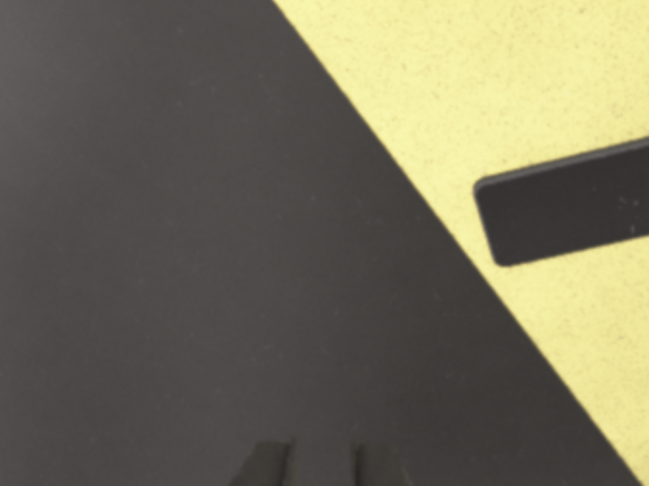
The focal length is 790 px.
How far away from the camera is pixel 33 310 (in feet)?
5.852

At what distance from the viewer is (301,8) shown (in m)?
0.417

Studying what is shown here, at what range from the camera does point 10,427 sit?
2.036 meters

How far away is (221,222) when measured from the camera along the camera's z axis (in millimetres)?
1596

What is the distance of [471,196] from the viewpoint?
48.3 centimetres

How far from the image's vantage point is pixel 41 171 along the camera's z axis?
1.551 meters

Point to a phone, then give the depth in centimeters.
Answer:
(604, 196), 46.6 centimeters
